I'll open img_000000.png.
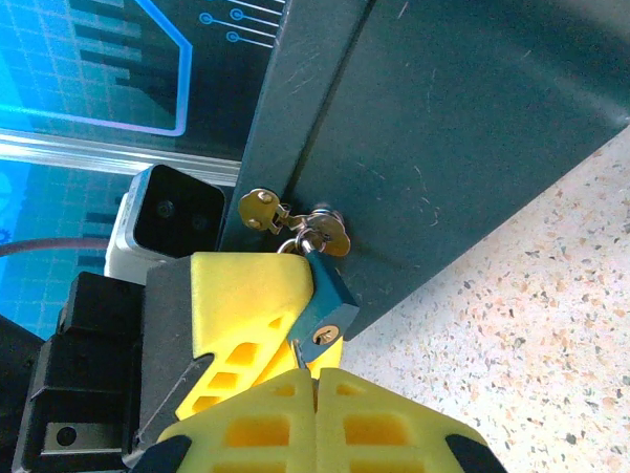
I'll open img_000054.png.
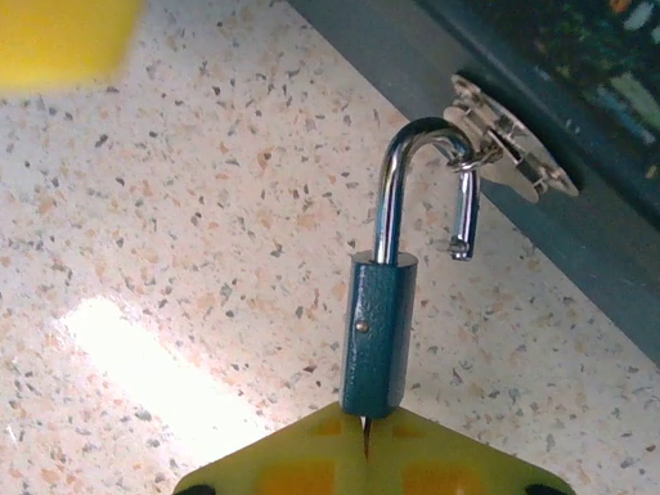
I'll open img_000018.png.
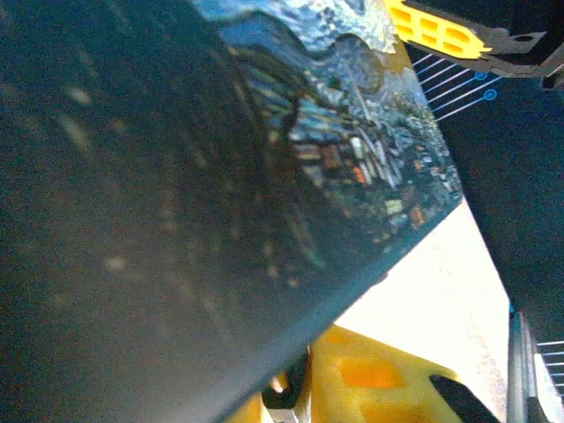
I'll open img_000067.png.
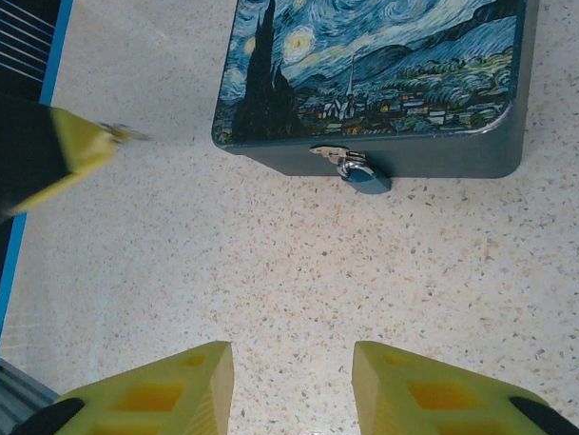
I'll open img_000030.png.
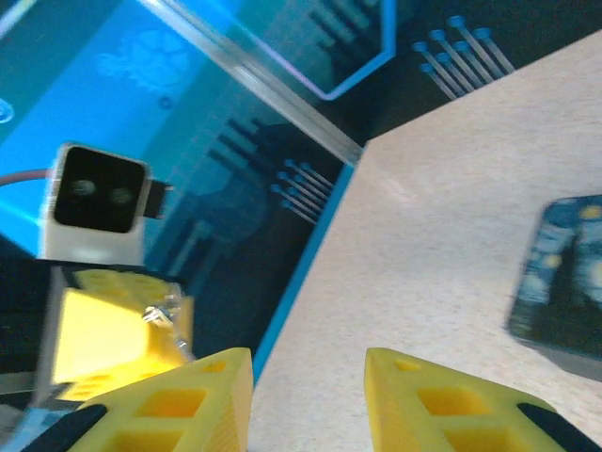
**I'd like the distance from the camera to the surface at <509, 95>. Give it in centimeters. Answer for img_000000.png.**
8.0 centimetres.

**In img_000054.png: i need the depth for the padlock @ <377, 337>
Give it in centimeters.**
7.8 centimetres.

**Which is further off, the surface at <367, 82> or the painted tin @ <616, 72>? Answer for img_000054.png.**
The surface at <367, 82>.

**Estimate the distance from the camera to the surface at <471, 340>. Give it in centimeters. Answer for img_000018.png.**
31.4 centimetres.

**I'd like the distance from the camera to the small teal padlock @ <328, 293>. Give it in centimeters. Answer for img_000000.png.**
11.6 centimetres.

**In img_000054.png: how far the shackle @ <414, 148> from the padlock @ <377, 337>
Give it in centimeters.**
3.0 centimetres.

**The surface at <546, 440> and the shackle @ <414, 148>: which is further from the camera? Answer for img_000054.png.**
The surface at <546, 440>.

